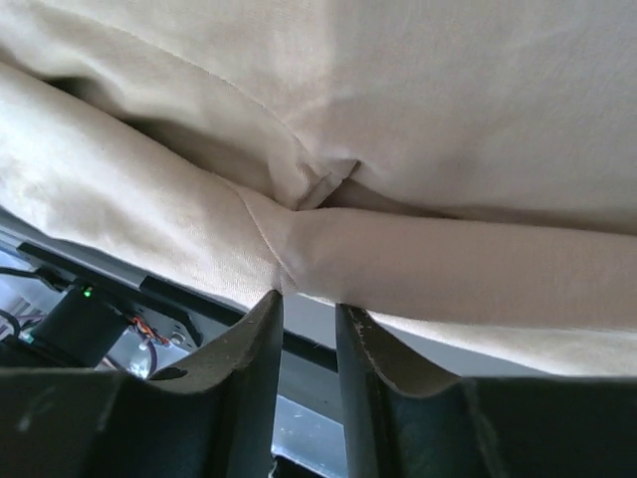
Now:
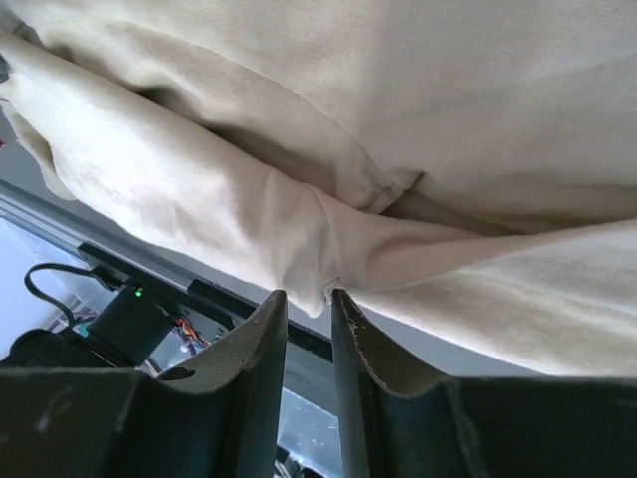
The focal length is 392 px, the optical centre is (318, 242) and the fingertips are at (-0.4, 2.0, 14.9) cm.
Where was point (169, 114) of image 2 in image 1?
[87, 108]
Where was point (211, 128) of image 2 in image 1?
[133, 123]
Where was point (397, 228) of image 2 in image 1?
[339, 220]
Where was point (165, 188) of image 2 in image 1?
[94, 188]
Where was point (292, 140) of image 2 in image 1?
[223, 130]
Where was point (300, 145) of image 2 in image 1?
[232, 135]
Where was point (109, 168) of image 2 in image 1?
[33, 163]
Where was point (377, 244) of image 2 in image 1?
[320, 236]
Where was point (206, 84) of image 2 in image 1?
[125, 70]
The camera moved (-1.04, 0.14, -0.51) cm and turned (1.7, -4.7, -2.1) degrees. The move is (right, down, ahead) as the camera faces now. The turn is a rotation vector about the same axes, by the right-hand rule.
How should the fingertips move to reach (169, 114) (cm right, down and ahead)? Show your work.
Match in image 1: (87, 108)
Lens distortion: small
With the camera's turn undone = (87, 108) rotated by (-1.7, 4.7, 2.1) degrees = (135, 119)
Disparity in x = 135 − 169 = -34 px
Pixels from centre = 135 − 318 = -183 px
Depth = (focal length × move right − pixels from centre × move ahead) / disparity = (392 × (-1.04) − (-183) × (-0.51)) / (-34) = (-407.68 − 93.33) / (-34) = -501.01 / (-34) = 14.7 cm
Right of the camera = (x − centre x) × depth / focal length = (169 − 318) × 14.7 / 392 = -5.6 cm
Down from the camera = (y − centre y) × depth / focal length = (114 − 242) × 14.7 / 392 = -4.8 cm
Offset = (right, down, depth) − fingertips = (-5.6, -4.8, 14.7) − (-0.4, 2.0, 14.9) = (-5.2, -6.8, -0.2) cm
Between the fingers? no
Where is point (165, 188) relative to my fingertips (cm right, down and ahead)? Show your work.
Match in image 1: (94, 188)
Lens distortion: small
With the camera's turn undone = (94, 188) rotated by (-1.7, 4.7, 2.1) degrees = (137, 195)
Disparity in x = 137 − 165 = -28 px
Pixels from centre = 137 − 318 = -181 px
Depth = (focal length × move right − pixels from centre × move ahead) / disparity = (392 × (-1.04) − (-181) × (-0.51)) / (-28) = (-407.68 − 92.31) / (-28) = -499.99 / (-28) = 17.9 cm
Right of the camera = (x − centre x) × depth / focal length = (165 − 318) × 17.9 / 392 = -7.0 cm
Down from the camera = (y − centre y) × depth / focal length = (188 − 242) × 17.9 / 392 = -2.5 cm
Offset = (right, down, depth) − fingertips = (-7.0, -2.5, 17.9) − (-0.4, 2.0, 14.9) = (-6.6, -4.5, 3.0) cm
Between the fingers? no
